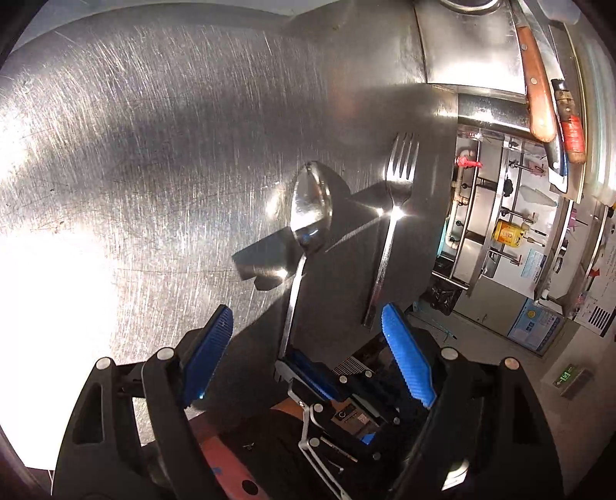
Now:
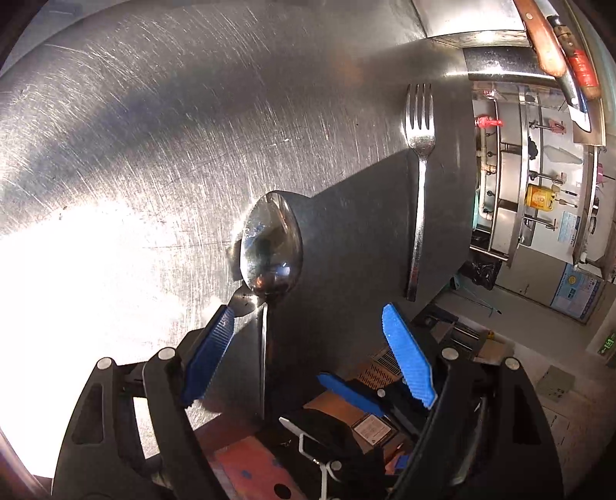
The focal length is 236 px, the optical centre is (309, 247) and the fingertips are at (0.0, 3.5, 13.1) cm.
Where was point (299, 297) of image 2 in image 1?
[270, 319]
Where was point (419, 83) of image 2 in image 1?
[408, 132]
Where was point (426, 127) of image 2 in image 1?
[406, 175]
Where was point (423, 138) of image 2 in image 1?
[401, 183]
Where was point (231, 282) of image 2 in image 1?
[212, 306]
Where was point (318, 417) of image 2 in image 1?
[280, 416]
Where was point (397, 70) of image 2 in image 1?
[390, 112]
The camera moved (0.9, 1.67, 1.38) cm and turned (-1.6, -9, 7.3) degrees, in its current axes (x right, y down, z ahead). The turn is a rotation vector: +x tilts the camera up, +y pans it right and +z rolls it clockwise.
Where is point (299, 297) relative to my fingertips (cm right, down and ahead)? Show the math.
In image 1: (270, 319)
Lens distortion: too large to triangulate
Depth by eye ≈ 14.2 cm
Right of the camera = (x - centre x) * depth / focal length = (299 - 309) * 14.2 / 236 = -0.6 cm
Down from the camera = (y - centre y) * depth / focal length = (297 - 247) * 14.2 / 236 = 3.0 cm
Offset = (right, down, depth) - fingertips = (-0.6, 3.0, 14.2) - (0.0, 3.5, 13.1) = (-0.6, -0.5, 1.1) cm
Between the fingers? maybe
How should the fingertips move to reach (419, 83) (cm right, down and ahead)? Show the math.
In image 1: (408, 132)
Lens distortion: too large to triangulate
Depth by eye ≈ 15.0 cm
Right of the camera ≈ 9.4 cm
Down from the camera ≈ -14.0 cm
Offset = (right, down, depth) - fingertips = (9.4, -14.0, 15.0) - (0.0, 3.5, 13.1) = (9.4, -17.5, 1.9) cm
Between the fingers? no
